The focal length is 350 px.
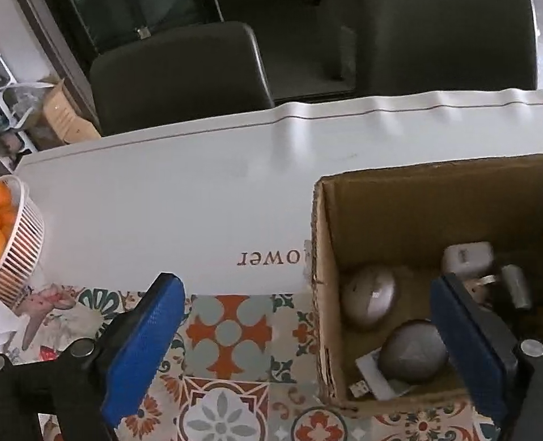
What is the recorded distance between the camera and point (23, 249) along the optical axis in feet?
1.432

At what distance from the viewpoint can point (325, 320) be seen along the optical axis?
0.194 metres

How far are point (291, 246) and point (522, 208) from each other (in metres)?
0.243

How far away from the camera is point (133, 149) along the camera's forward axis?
558 mm

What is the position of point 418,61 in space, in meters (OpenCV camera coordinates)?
(0.280, -0.303, 0.575)

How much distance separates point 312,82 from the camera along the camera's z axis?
5.672 feet

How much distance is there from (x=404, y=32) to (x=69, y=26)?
154.8 centimetres

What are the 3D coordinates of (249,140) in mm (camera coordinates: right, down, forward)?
(-34, -116, 500)

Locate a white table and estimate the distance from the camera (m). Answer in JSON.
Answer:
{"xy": [209, 189], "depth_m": 0.465}

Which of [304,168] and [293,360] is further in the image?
[304,168]

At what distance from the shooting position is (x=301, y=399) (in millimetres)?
295

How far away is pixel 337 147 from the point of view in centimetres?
45.1

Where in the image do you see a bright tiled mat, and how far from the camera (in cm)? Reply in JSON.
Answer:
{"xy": [230, 410], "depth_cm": 30.3}

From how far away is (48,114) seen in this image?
1405mm

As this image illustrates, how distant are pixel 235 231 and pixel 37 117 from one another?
5.082 feet

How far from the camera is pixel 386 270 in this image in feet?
1.029

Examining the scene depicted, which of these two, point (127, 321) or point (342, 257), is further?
point (342, 257)

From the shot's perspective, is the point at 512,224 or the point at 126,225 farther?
the point at 126,225

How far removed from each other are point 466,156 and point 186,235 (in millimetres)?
372
